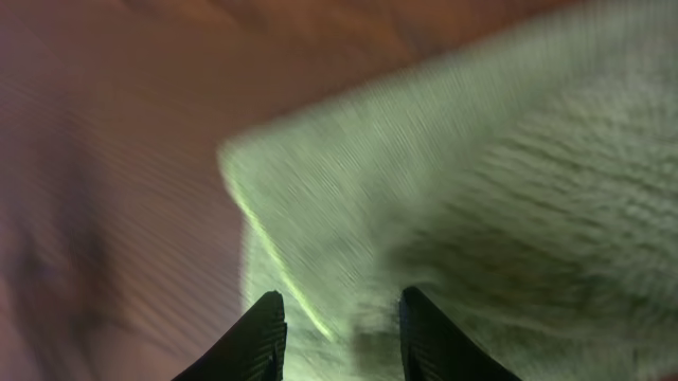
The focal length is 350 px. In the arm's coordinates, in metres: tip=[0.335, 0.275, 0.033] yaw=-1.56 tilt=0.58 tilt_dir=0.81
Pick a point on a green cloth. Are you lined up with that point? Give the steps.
Green cloth: pixel (469, 181)
Where the gripper would land: (386, 272)
Gap right in the image ≈ 0.031 m
Gap up in the image ≈ 0.038 m
Image right, in the arm's axes = (cos(yaw), sin(yaw)) = (cos(-1.56), sin(-1.56)) = (0.011, -1.000)
Image up, in the arm's axes = (-sin(yaw), cos(yaw)) = (1.000, 0.011)
Move = gap right × image right + gap up × image up = 0.031 × (0.011, -1.000) + 0.038 × (1.000, 0.011) = (0.038, -0.031) m
Goal = tip + move = (0.335, 0.275) + (0.038, -0.031) = (0.373, 0.244) m
Distance to move = √(0.038² + (-0.031)²) = 0.049 m
Lined up (within 0.02 m)? 0.049 ≥ 0.02, so no
